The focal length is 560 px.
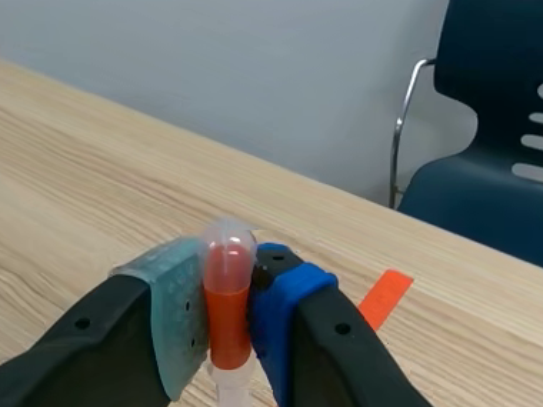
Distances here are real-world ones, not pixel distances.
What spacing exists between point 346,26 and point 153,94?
36.3 centimetres

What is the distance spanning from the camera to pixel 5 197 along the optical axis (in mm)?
444

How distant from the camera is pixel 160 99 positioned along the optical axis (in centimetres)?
104.8

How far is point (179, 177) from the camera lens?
46.7 cm

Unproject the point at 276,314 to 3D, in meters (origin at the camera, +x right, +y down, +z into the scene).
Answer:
(0.001, 0.020, 0.097)

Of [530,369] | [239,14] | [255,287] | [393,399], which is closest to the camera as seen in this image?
[393,399]

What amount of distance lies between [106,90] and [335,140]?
0.435m

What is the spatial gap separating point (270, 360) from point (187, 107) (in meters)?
0.991

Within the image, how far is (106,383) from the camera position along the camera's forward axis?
8.1cm

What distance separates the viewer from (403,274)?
0.374m

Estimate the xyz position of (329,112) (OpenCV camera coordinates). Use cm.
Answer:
(10.9, -16.9, 106.5)

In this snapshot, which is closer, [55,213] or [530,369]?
[530,369]

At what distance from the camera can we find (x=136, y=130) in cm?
52.9

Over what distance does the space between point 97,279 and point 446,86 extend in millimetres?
740

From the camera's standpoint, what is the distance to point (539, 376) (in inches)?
12.12

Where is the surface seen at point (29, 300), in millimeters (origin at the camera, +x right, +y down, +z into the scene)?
(-155, 62, 355)

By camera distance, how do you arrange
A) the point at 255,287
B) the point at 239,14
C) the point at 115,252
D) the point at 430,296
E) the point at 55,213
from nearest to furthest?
the point at 255,287, the point at 430,296, the point at 115,252, the point at 55,213, the point at 239,14

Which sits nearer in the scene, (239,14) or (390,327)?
(390,327)

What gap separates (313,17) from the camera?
0.955 m

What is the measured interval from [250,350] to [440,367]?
23.3 cm

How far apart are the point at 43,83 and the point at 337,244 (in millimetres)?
388

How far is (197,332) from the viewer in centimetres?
11.0

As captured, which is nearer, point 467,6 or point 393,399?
point 393,399
